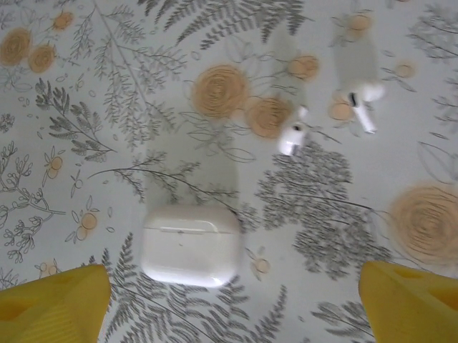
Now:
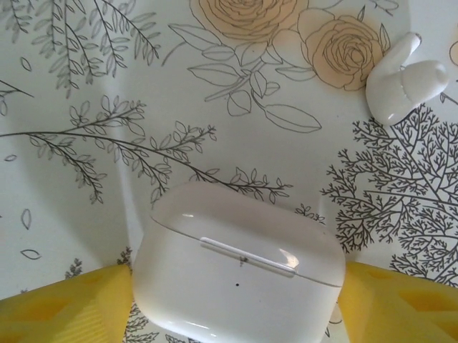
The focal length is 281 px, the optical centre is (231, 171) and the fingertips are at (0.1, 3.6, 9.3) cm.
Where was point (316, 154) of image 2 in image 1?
[252, 173]
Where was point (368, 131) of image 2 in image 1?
[281, 159]
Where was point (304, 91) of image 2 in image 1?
[246, 140]
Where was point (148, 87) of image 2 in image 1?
[168, 144]
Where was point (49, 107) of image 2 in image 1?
[123, 157]
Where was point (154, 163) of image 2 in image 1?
[169, 182]
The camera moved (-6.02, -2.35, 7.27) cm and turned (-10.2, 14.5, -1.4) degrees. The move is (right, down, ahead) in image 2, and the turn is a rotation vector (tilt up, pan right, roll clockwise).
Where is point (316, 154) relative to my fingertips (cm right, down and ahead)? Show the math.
In image 1: (252, 173)
Lens distortion: small
With the camera's turn undone = (252, 173) rotated by (10.2, -14.5, 1.4) degrees = (180, 122)
Parallax in x = 180 - 316 = -136 px
Pixels from centre = 180 - 231 = -51 px
Depth = (focal length * move right - pixels from centre * move ahead) / parallax = (281 * (-6.02) - (-51) * 7.27) / (-136) = (-1691.62 - (-370.77)) / (-136) = -1320.85 / (-136) = 9.7 cm
Right of the camera = (x - centre x) * depth / focal length = (316 - 231) * 9.7 / 281 = 2.9 cm
Down from the camera = (y - centre y) * depth / focal length = (154 - 171) * 9.7 / 281 = -0.6 cm
Offset = (right, down, depth) - fingertips = (2.9, -0.6, 9.7) - (0.1, 3.6, 9.3) = (2.8, -4.2, 0.4) cm
Between the fingers? no
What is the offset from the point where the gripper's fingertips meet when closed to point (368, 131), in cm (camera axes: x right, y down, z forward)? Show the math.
In image 1: (281, 159)
Lens distortion: small
With the camera's turn undone = (281, 159) rotated by (10.2, -14.5, 1.4) degrees = (210, 109)
Parallax in x = 210 - 368 = -158 px
Pixels from centre = 210 - 231 = -21 px
Depth = (focal length * move right - pixels from centre * move ahead) / parallax = (281 * (-6.02) - (-21) * 7.27) / (-158) = (-1691.62 - (-152.67)) / (-158) = -1538.95 / (-158) = 9.7 cm
Right of the camera = (x - centre x) * depth / focal length = (368 - 231) * 9.7 / 281 = 4.7 cm
Down from the camera = (y - centre y) * depth / focal length = (131 - 171) * 9.7 / 281 = -1.4 cm
Offset = (right, down, depth) - fingertips = (4.7, -1.4, 9.7) - (0.1, 3.6, 9.3) = (4.6, -5.0, 0.4) cm
Between the fingers? no
